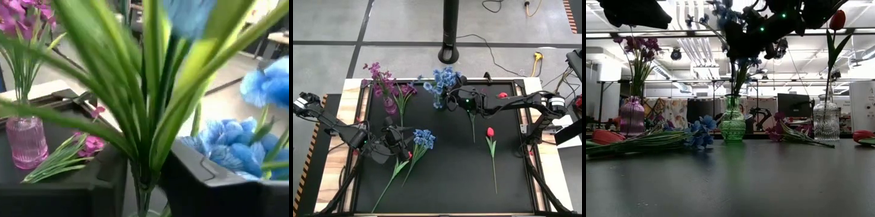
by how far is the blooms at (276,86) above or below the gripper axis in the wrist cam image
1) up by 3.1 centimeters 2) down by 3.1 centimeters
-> 1
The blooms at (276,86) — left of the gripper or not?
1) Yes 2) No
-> 2
